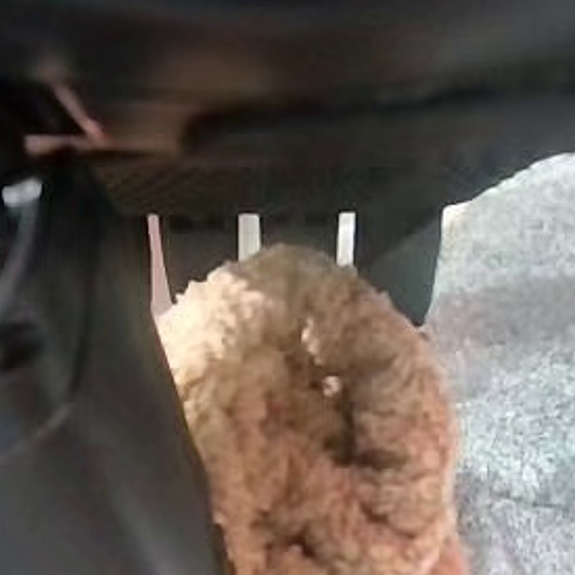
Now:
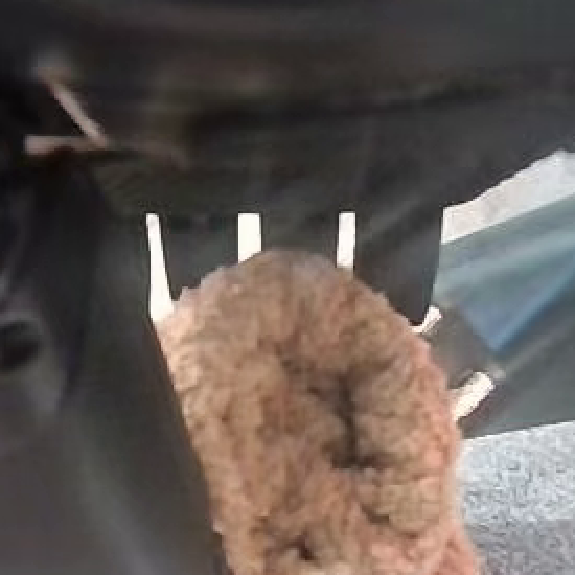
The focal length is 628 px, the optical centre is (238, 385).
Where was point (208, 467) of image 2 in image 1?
moved
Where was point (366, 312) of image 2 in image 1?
moved
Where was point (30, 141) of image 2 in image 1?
on the gripper
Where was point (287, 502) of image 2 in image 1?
moved
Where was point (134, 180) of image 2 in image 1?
on the gripper
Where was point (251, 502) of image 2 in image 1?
moved
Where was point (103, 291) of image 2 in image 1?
on the gripper
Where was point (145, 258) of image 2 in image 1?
on the gripper
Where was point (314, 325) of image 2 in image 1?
moved
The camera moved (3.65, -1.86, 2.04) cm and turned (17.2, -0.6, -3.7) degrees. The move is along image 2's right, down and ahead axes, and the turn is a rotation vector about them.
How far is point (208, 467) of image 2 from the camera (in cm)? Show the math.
In image 1: it moved, so can't triangulate
Depth ≈ 8.0 cm
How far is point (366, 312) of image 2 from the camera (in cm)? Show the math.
In image 1: it moved, so can't triangulate
Depth ≈ 8.6 cm
